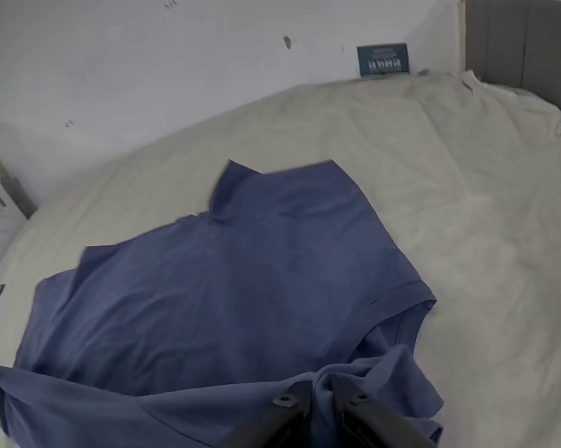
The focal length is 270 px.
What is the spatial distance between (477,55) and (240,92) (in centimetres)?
79.1

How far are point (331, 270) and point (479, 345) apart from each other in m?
0.142

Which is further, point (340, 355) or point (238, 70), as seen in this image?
point (238, 70)

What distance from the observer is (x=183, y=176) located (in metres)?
0.517

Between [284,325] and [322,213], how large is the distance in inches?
5.24

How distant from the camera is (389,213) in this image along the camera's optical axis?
27.0cm

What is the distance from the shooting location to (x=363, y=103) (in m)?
0.541

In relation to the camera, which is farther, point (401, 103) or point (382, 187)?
point (401, 103)

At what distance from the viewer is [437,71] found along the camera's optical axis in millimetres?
781

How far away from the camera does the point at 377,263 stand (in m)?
0.221

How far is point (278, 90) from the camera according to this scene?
90.0cm

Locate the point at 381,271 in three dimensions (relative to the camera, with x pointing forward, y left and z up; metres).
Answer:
(0.213, -0.086, -0.040)

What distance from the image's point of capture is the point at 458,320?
0.549ft

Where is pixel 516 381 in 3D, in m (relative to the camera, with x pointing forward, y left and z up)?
(0.115, -0.168, -0.109)

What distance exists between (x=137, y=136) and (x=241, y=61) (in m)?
0.516

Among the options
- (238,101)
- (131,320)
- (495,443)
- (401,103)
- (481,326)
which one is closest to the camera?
(495,443)

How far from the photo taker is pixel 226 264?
0.283 metres

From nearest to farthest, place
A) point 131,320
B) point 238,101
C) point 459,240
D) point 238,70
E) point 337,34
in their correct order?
point 459,240 → point 131,320 → point 337,34 → point 238,70 → point 238,101

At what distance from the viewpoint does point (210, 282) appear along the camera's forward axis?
0.273 metres

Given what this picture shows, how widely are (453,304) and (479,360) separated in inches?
2.04

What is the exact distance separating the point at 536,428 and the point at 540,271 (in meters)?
0.142

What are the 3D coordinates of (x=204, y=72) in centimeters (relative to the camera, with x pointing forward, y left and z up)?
(86.1, 28.8, 54.7)

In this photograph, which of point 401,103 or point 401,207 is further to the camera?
point 401,103
